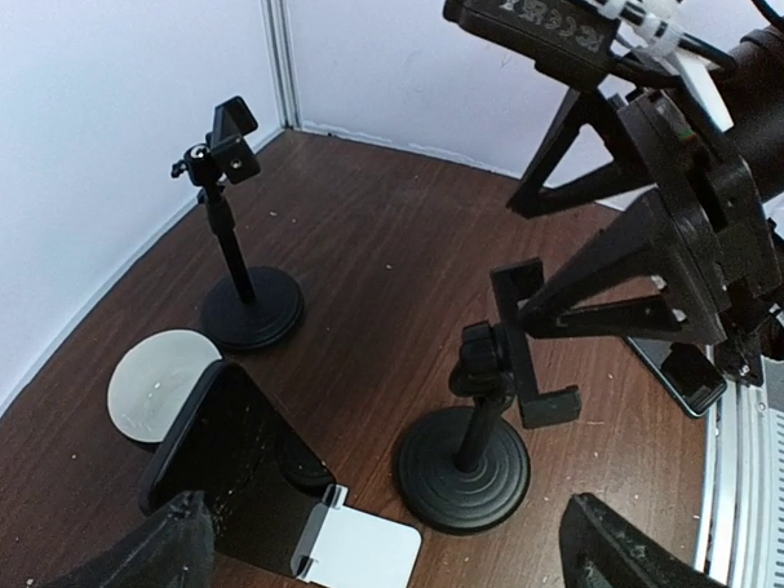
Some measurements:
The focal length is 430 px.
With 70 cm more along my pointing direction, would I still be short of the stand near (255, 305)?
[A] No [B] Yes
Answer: [A] No
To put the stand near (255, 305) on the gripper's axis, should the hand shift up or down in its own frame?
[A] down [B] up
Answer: [A] down
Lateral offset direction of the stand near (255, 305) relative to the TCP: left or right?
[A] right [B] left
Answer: [B] left
